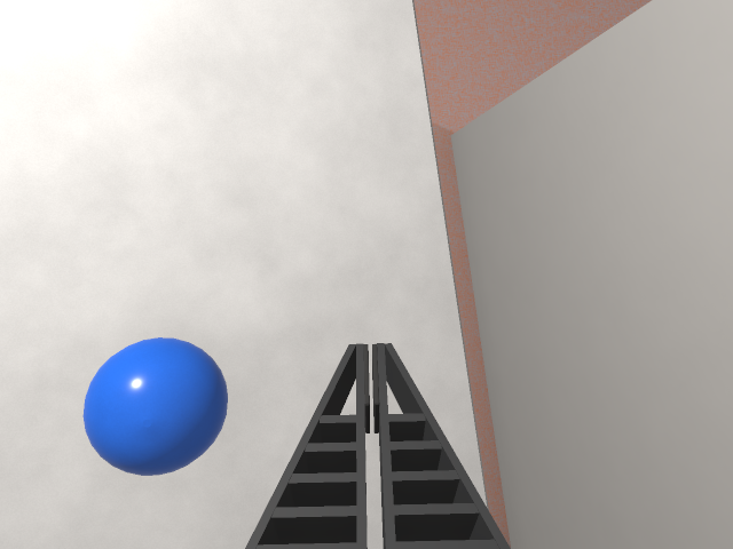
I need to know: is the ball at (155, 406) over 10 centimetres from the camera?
Yes.
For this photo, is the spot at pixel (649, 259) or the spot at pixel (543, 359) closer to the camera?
The spot at pixel (649, 259).
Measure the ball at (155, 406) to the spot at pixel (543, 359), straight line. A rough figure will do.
72 centimetres.
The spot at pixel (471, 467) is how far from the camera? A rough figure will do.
33 centimetres.
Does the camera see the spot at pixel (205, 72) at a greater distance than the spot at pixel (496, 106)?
No.
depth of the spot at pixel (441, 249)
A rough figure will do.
32 centimetres.
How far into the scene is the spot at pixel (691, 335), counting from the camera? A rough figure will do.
54 centimetres.
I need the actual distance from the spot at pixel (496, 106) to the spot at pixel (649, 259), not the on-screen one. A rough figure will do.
39 centimetres.
